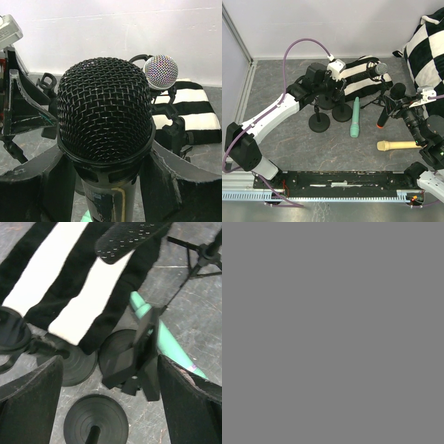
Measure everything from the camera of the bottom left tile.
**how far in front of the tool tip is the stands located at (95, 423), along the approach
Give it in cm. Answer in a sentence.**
In the gripper's forward direction, the gap from the tips to the stands located at (95, 423) measures 1.6 centimetres.

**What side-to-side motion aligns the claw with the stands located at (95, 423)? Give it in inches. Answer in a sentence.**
The left/right displacement of the stands located at (95, 423) relative to the tool tip is 1.0 inches to the left.

